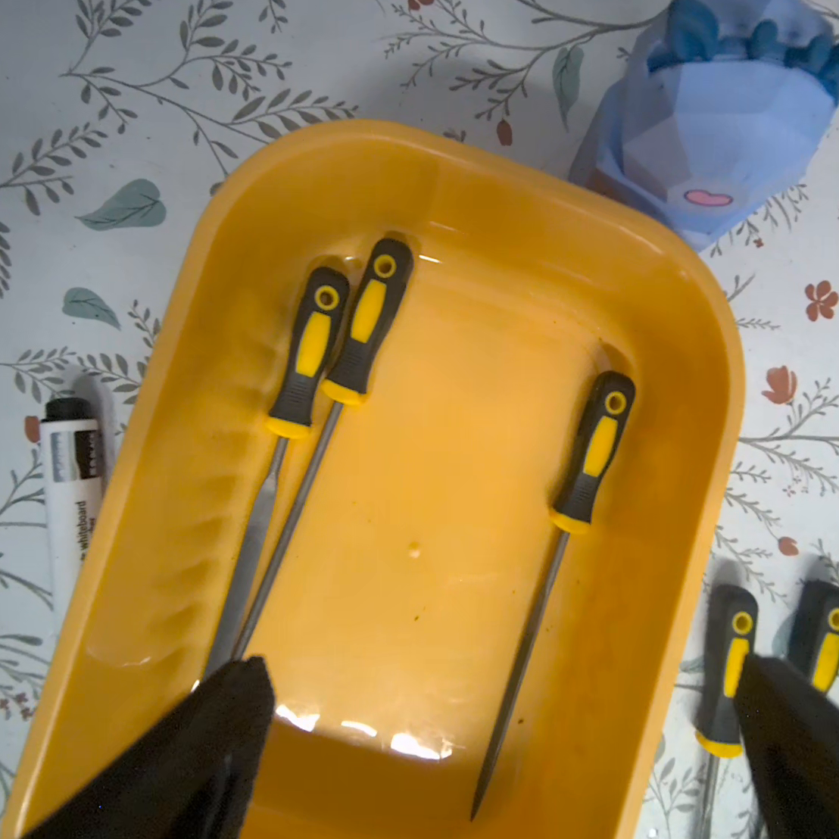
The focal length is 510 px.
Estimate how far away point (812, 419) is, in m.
0.221
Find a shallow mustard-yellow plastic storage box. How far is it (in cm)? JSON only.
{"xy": [554, 291], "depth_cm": 20.7}
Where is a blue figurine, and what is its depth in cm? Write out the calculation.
Position in the image: (711, 120)
Edge pixels: (642, 34), (809, 159)
Size in the image = sqrt((809 - 642)^2 + (159 - 34)^2) = 209 px
True size: about 5.3 cm
Distance from the camera = focal length * true size / size in the image = 510 * 5.3 / 209 = 12.9 cm
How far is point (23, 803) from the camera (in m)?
0.129
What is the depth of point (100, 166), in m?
0.199
